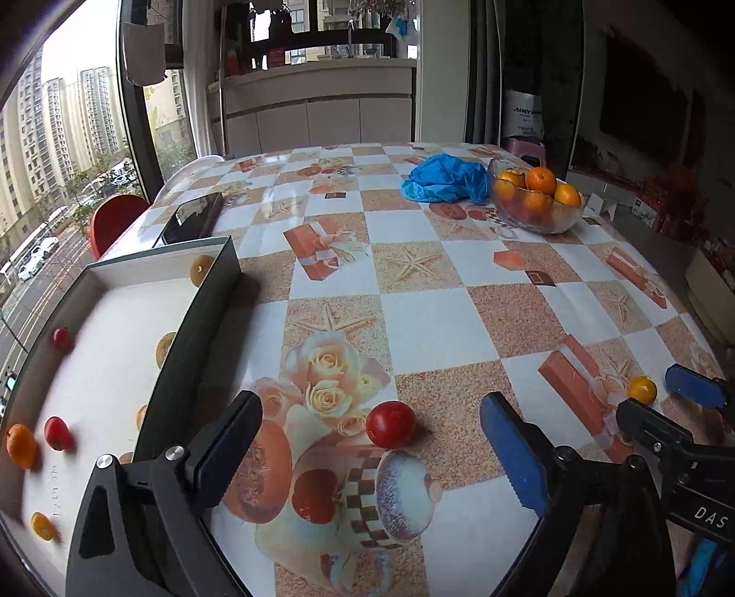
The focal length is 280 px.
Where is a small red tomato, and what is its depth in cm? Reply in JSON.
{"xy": [391, 421], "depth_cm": 11.4}
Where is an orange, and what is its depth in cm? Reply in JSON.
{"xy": [539, 179], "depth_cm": 26.3}
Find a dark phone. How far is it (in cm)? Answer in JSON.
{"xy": [195, 218], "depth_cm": 29.6}
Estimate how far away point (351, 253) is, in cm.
23.4
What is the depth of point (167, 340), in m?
0.134
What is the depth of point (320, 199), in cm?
32.0
